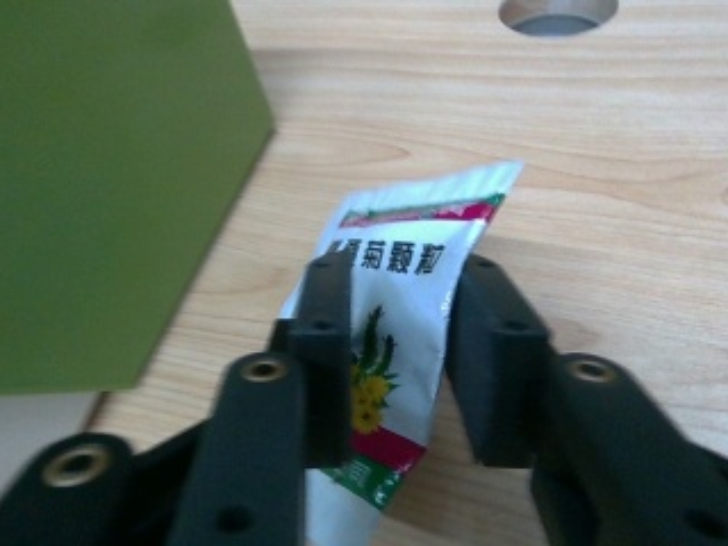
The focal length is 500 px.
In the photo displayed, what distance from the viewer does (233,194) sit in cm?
17.9

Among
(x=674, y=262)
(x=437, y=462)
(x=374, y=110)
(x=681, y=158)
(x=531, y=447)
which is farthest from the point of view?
(x=374, y=110)

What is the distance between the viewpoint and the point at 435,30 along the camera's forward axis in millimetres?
228

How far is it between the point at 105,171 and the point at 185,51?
0.048 metres

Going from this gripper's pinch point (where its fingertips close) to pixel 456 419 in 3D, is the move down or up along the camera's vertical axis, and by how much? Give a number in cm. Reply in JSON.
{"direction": "down", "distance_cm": 2.7}

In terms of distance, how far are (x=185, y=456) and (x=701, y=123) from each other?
0.186m

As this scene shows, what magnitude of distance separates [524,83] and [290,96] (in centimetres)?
9.8

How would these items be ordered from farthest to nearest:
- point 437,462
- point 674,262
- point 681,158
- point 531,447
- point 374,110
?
1. point 374,110
2. point 681,158
3. point 674,262
4. point 437,462
5. point 531,447

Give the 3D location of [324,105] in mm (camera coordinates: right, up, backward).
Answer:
(-17, 71, -210)

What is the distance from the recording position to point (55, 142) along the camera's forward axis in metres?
0.108

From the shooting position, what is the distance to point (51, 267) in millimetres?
111

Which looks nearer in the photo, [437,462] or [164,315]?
[437,462]

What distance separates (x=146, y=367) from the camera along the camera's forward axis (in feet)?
0.485

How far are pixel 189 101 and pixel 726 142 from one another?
0.170 meters

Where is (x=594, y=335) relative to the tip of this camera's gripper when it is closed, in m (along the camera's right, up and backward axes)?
(0.055, -0.008, -0.018)

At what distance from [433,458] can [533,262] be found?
6.4cm

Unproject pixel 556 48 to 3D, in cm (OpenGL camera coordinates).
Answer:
(7.9, 9.2, -20.4)

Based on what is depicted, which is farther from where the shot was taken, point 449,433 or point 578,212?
point 578,212

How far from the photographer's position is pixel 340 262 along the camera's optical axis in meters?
0.100

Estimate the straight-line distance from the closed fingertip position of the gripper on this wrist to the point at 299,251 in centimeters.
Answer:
6.1

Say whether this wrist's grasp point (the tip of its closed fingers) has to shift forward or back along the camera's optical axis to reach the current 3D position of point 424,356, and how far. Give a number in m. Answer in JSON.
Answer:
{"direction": "back", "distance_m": 0.021}

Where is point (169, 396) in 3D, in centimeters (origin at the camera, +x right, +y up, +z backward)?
(-5.6, -3.6, -14.1)

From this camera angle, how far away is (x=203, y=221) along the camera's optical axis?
0.539 feet

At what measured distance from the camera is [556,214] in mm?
156

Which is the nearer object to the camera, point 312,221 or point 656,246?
point 656,246

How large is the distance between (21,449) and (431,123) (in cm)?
16.6

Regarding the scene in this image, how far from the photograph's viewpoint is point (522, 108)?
7.37 inches
